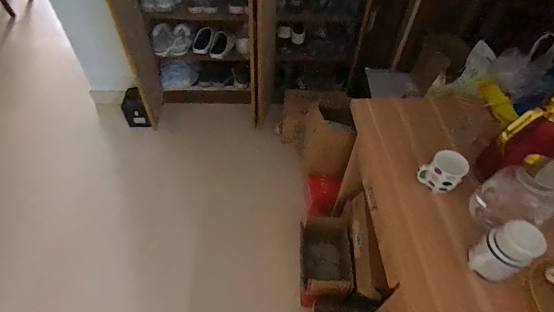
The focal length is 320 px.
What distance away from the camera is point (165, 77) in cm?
192.5

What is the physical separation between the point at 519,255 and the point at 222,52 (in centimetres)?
167.0

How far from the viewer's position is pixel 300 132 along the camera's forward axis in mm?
1543

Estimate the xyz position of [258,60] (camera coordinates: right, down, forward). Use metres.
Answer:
(-0.088, -0.443, 1.505)

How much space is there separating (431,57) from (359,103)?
75.6 cm

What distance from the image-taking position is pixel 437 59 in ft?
5.143

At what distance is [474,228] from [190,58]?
1639 millimetres

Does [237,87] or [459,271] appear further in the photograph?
[237,87]

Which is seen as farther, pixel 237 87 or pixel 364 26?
pixel 237 87

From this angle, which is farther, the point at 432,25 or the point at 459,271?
the point at 432,25

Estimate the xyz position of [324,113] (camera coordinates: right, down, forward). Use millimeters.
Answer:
(202, -182, 1388)

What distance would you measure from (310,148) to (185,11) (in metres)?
1.019

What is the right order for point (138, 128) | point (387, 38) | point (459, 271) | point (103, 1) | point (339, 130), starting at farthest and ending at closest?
1. point (138, 128)
2. point (387, 38)
3. point (103, 1)
4. point (339, 130)
5. point (459, 271)

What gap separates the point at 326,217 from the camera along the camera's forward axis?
1.480 metres

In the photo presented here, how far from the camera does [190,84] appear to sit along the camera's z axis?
6.516 feet

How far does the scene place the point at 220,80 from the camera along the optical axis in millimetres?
2019

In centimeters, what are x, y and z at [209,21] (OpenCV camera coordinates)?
(-37.6, -74.7, 180.4)

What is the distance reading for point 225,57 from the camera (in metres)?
1.896

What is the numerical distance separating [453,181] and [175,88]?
5.424ft

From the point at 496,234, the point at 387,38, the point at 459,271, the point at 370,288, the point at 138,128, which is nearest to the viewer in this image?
the point at 496,234

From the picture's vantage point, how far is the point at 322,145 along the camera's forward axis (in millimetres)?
1462

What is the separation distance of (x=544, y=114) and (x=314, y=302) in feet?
3.042

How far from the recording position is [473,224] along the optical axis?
76.8cm
